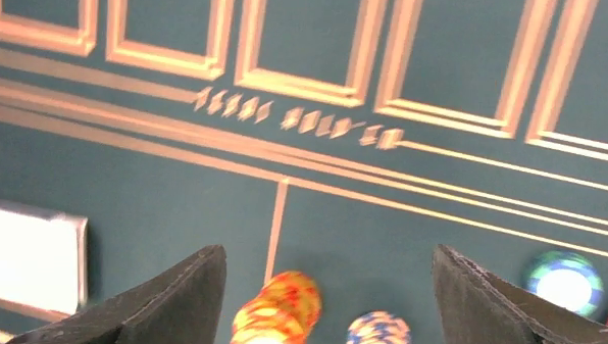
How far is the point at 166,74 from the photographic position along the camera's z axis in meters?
0.300

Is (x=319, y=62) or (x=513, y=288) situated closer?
(x=513, y=288)

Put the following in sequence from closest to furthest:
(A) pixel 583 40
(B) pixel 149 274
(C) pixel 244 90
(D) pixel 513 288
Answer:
(D) pixel 513 288 → (A) pixel 583 40 → (C) pixel 244 90 → (B) pixel 149 274

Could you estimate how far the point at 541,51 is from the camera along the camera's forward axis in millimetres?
245

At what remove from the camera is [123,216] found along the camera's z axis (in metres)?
0.330

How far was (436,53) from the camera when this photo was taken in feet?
0.847

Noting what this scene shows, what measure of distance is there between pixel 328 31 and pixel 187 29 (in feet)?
0.300

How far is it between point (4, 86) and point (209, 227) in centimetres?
17.8

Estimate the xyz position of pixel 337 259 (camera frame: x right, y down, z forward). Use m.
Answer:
(0.023, 0.060, 0.297)

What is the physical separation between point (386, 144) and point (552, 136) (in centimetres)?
9.7

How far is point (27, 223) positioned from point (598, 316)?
1.297ft

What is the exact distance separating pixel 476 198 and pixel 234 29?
7.23 inches

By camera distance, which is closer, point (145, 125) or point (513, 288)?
point (513, 288)

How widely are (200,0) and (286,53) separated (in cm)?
6.3

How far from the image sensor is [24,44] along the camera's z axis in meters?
0.320

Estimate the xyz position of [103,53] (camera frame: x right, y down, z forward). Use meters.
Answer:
(-0.133, -0.078, 0.308)

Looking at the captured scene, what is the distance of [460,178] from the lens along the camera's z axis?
10.54 inches

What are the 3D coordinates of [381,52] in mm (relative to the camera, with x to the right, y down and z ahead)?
(46, -71, 265)

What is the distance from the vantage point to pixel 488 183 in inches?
10.40

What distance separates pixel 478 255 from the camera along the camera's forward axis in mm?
274

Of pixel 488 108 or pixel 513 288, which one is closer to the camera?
pixel 513 288

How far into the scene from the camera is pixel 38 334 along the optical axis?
0.259 ft

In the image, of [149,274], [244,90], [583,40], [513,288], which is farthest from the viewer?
[149,274]
